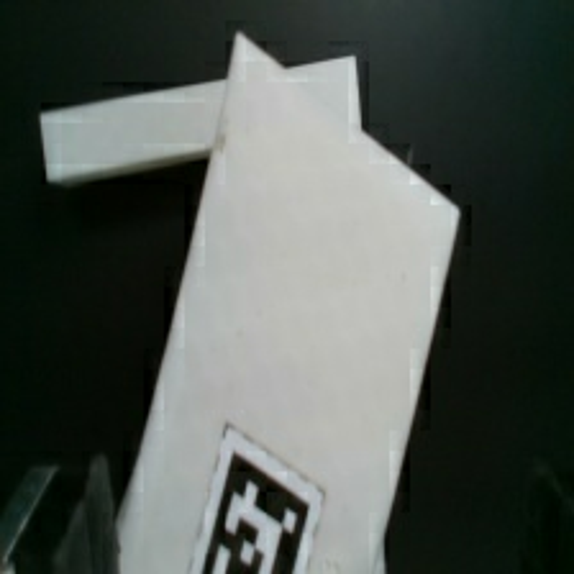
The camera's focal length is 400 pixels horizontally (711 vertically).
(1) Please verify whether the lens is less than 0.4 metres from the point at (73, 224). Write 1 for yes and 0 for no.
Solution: 1
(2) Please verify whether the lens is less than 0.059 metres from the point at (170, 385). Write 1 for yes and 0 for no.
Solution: 0
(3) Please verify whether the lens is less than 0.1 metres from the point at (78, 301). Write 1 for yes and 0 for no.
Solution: 0
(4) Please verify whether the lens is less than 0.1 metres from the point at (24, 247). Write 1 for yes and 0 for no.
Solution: 0
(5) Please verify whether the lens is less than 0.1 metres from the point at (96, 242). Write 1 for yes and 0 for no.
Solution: 0
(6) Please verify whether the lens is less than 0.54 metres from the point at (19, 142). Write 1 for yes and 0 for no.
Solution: 1
